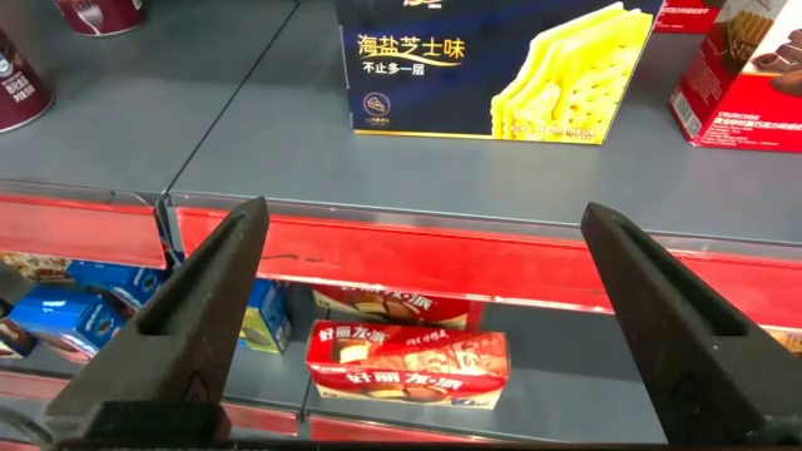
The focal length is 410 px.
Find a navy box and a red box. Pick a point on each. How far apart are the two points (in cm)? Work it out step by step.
Navy box: pixel (494, 63), depth ≈ 22.7 cm
Red box: pixel (407, 363), depth ≈ 49.7 cm
Gap across the image ≈ 26.1 cm
Depth gap = 49.7 - 22.7 = 27.0 cm
Total distance = sqrt(gap across the image^2 + depth gap^2) = sqrt(26.1^2 + 27.0^2) = 37.6 cm
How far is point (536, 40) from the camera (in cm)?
21.6
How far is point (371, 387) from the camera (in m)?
0.534
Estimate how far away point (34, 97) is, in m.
0.293
